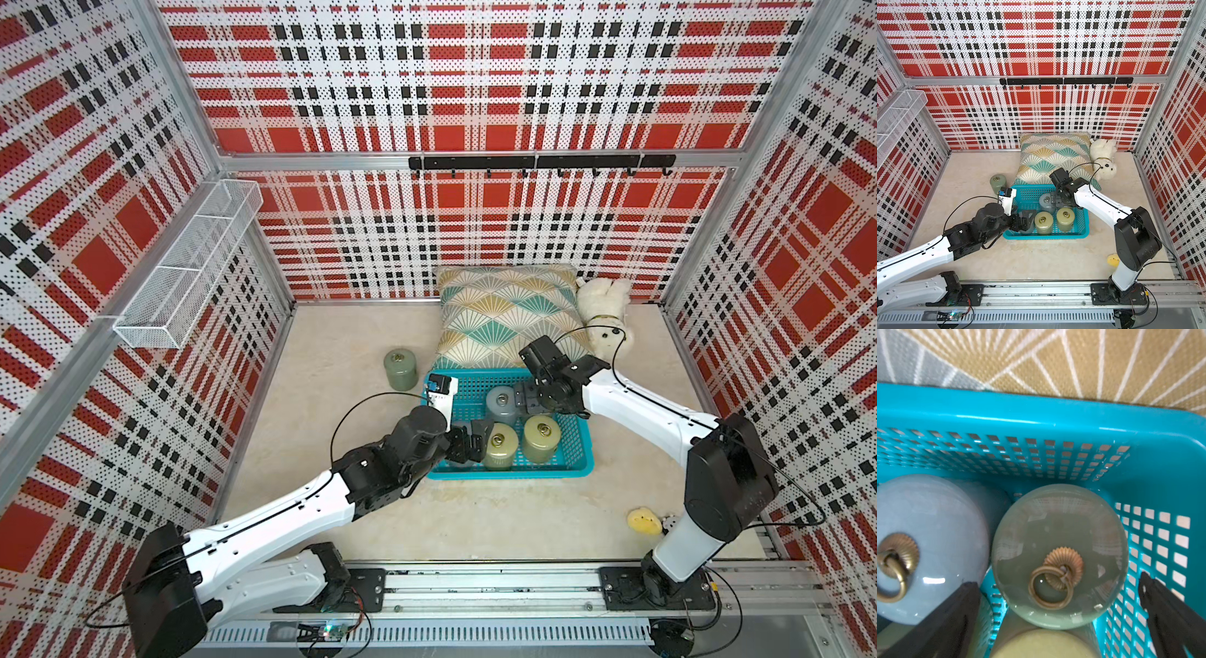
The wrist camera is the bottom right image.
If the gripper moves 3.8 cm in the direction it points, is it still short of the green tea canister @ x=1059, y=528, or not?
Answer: nope
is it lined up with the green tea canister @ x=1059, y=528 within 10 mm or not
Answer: nope
